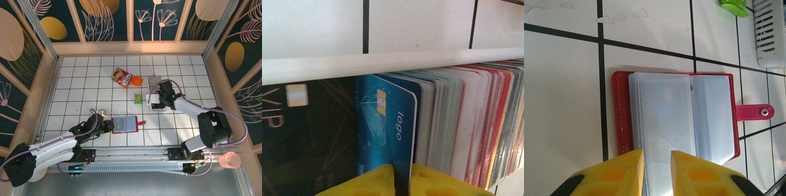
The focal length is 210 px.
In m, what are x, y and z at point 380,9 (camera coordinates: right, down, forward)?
(-0.008, -0.053, 0.126)

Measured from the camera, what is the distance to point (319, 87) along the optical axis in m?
0.10

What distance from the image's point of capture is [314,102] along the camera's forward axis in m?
0.10

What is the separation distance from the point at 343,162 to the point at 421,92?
7.0 centimetres

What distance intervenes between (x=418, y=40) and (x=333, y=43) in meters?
0.06

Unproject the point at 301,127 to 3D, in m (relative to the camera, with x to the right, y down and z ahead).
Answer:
(-0.045, 0.015, 0.105)

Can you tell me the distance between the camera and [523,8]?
208 mm

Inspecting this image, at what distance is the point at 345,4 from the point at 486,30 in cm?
13.1

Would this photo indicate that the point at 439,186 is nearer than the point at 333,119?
Yes

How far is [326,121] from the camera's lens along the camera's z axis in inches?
4.36

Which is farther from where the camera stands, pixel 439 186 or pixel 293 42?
pixel 293 42

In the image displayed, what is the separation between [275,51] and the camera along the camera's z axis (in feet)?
0.34

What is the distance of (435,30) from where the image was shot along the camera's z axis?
153 mm

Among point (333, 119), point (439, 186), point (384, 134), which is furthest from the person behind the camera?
point (333, 119)

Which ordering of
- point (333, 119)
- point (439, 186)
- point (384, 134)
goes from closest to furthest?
point (439, 186)
point (384, 134)
point (333, 119)

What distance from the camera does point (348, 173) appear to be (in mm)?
125

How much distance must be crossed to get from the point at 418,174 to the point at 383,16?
0.308 ft

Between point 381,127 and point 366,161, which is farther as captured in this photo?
point 366,161

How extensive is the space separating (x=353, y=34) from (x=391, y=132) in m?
0.07

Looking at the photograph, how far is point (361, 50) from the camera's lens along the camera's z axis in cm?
12.6

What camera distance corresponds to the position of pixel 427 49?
0.504 feet

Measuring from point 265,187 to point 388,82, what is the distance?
8.1 cm

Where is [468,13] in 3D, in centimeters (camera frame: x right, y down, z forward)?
(6.1, -6.9, 16.8)
